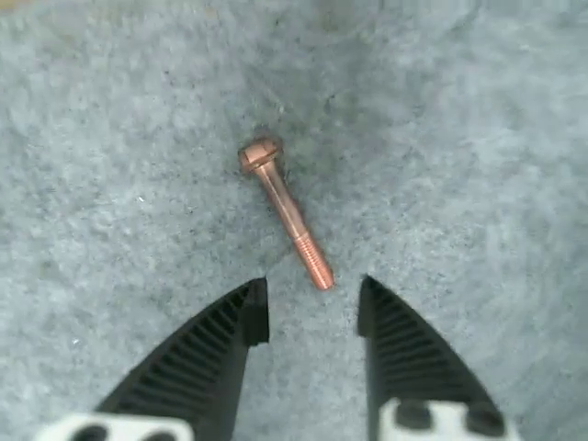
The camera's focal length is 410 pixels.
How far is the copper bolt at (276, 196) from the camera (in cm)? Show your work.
True size: about 6.6 cm
Opposite edges: (254, 140), (309, 275)
Size in the image = sqrt((309 - 254)^2 + (275 - 140)^2) = 146 px
Distance from the camera = focal length * true size / size in the image = 410 * 6.6 / 146 = 18.5 cm
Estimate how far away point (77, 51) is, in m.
0.174
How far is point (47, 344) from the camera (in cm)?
18.8
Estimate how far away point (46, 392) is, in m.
0.191
